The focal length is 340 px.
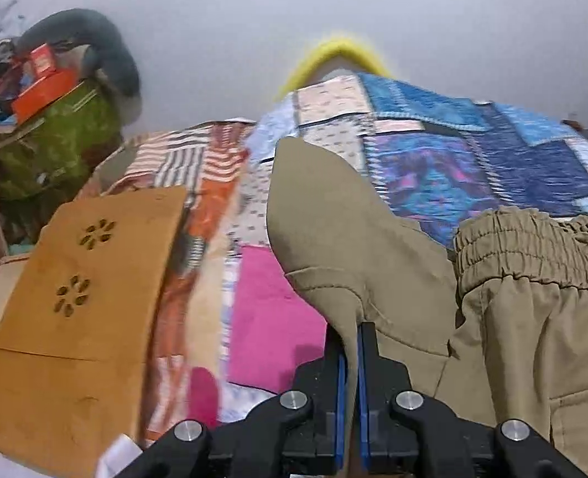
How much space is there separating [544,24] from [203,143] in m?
1.504

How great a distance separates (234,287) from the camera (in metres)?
0.392

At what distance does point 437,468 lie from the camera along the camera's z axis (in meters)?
0.046

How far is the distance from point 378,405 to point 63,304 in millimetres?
520

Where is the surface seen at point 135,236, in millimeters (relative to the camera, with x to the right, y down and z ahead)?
(-263, -6, 520)

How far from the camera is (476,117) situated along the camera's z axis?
1.911 feet

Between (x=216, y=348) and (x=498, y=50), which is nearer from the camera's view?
(x=216, y=348)

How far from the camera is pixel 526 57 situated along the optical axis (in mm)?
1116

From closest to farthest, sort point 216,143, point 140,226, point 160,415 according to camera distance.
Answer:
1. point 160,415
2. point 140,226
3. point 216,143

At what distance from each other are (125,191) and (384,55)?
109.2cm

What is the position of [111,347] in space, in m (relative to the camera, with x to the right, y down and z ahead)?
(-0.239, 0.133, 0.375)

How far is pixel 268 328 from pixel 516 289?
0.842 feet

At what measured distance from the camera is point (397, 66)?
1.229 m

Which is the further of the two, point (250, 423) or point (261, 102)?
point (261, 102)

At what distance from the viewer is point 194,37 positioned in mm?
1141

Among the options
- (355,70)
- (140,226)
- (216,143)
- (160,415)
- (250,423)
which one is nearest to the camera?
(250,423)

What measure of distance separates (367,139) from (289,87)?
91.7 centimetres

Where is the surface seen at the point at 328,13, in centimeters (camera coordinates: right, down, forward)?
(9.7, -85.9, 108.6)

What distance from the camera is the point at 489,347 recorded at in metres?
0.117

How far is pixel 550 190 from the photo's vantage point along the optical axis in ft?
1.403

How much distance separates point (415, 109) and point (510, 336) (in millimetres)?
550

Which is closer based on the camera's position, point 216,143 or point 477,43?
point 216,143

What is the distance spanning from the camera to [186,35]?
1130mm
